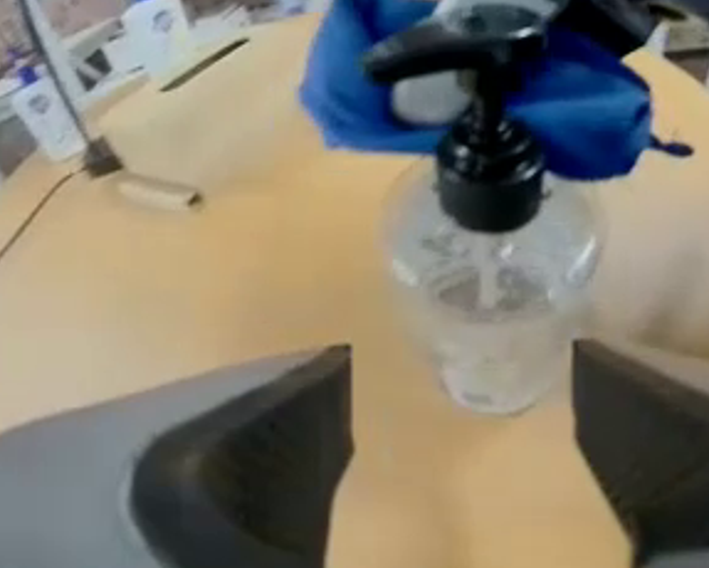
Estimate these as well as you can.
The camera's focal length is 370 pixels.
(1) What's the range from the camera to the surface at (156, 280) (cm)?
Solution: Roughly 29.6 cm from the viewpoint.
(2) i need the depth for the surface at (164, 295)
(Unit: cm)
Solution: The depth is 28.5 cm.
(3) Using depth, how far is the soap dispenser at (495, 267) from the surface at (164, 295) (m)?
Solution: Straight line: 0.258 m.
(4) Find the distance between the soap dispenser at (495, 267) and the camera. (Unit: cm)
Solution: Estimated at 10.1 cm.
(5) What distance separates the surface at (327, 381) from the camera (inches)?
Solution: 2.9 in or so.
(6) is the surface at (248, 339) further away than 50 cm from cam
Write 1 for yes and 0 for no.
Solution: 0
